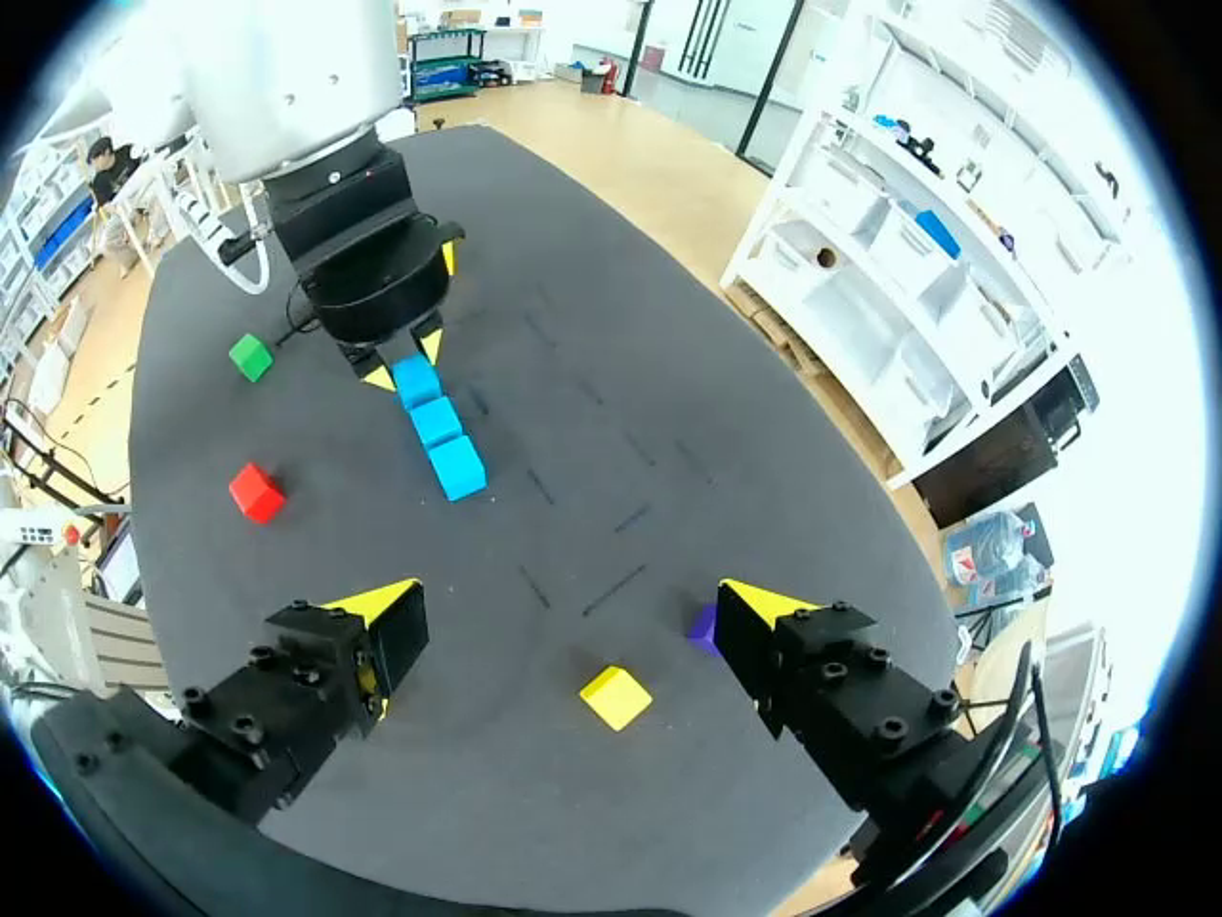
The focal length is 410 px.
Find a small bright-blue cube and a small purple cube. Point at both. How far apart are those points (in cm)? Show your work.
Small bright-blue cube: pixel (455, 459), depth ≈ 25.9 cm
Small purple cube: pixel (701, 635), depth ≈ 24.2 cm
Gap across the image ≈ 20.2 cm
Depth gap = 25.9 - 24.2 = 1.7 cm
Total distance = sqrt(gap across the image^2 + depth gap^2) = sqrt(20.2^2 + 1.7^2) = 20.3 cm
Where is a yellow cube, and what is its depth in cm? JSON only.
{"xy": [613, 696], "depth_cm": 20.5}
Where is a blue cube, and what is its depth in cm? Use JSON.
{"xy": [434, 421], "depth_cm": 27.1}
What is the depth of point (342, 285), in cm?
14.4
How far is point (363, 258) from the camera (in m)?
0.151
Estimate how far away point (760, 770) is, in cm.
21.1
